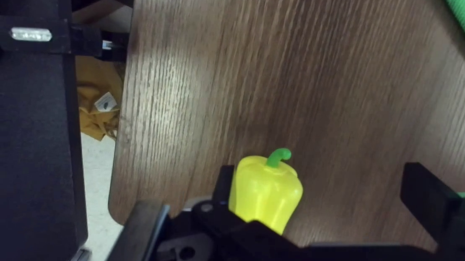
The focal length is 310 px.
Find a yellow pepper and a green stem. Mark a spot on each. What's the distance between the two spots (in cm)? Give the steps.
Yellow pepper: pixel (265, 196), depth ≈ 19.4 cm
Green stem: pixel (280, 155), depth ≈ 19.7 cm
Difference in the image plane ≈ 2.8 cm
Depth difference = 19.7 − 19.4 = 0.3 cm
Distance = √(difference in the image plane² + depth difference²) = √(2.8² + 0.3²) = 2.8 cm
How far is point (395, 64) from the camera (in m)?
0.220
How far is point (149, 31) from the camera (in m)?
0.204
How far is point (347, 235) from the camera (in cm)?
25.2
